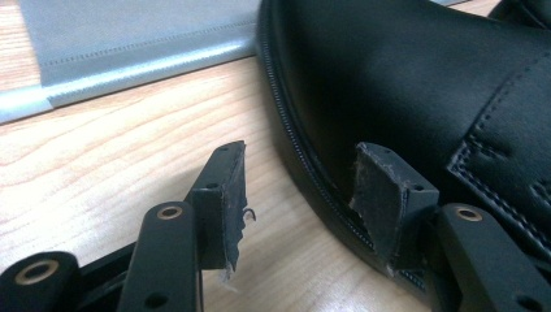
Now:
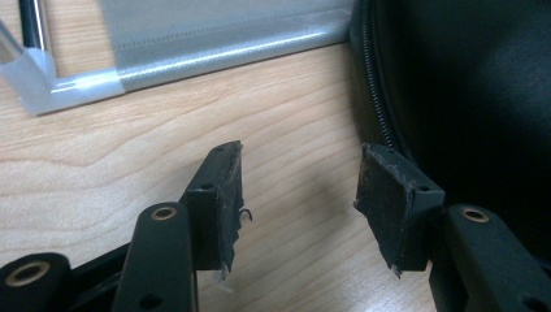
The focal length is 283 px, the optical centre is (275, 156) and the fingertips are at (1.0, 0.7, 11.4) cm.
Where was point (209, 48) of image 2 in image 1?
[137, 63]
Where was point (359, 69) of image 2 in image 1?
[268, 81]
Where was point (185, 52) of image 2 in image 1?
[113, 67]
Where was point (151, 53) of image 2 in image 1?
[79, 69]
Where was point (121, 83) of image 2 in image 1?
[48, 100]
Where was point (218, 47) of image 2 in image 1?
[146, 61]
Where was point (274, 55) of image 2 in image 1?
[201, 66]
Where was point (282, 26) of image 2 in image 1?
[209, 39]
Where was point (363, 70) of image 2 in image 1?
[269, 85]
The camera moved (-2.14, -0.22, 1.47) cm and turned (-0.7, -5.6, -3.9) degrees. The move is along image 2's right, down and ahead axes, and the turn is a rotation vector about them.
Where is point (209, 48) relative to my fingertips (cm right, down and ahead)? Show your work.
Match in image 1: (137, 63)
Lens distortion: small
Without the rotation = (137, 63) rotated by (0.7, 5.6, 3.9) degrees = (176, 55)
Parallax in x = 176 - 209 = -33 px
Pixels from centre = 176 - 275 = -99 px
Depth = (focal length * move right - pixels from centre * move ahead) / parallax = (283 * (-2.14) - (-99) * 1.47) / (-33) = (-605.62 - (-145.53)) / (-33) = -460.09 / (-33) = 13.9 cm
Right of the camera = (x - centre x) * depth / focal length = (209 - 275) * 13.9 / 283 = -3.2 cm
Down from the camera = (y - centre y) * depth / focal length = (48 - 156) * 13.9 / 283 = -5.3 cm
From the fingertips = (right, down, depth) - fingertips = (-3.2, -5.3, 13.9) - (1.0, 0.7, 11.4) = (-4.2, -6.0, 2.5) cm
Would the fingertips close on that exact spot? no
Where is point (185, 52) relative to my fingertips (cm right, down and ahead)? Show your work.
Match in image 1: (113, 67)
Lens distortion: small
Without the rotation = (113, 67) rotated by (0.7, 5.6, 3.9) degrees = (153, 58)
Parallax in x = 153 - 185 = -32 px
Pixels from centre = 153 - 275 = -122 px
Depth = (focal length * move right - pixels from centre * move ahead) / parallax = (283 * (-2.14) - (-122) * 1.47) / (-32) = (-605.62 - (-179.34)) / (-32) = -426.28 / (-32) = 13.3 cm
Right of the camera = (x - centre x) * depth / focal length = (185 - 275) * 13.3 / 283 = -4.2 cm
Down from the camera = (y - centre y) * depth / focal length = (52 - 156) * 13.3 / 283 = -4.9 cm
From the fingertips = (right, down, depth) - fingertips = (-4.2, -4.9, 13.3) - (1.0, 0.7, 11.4) = (-5.2, -5.6, 1.9) cm
Would the fingertips close on that exact spot? no
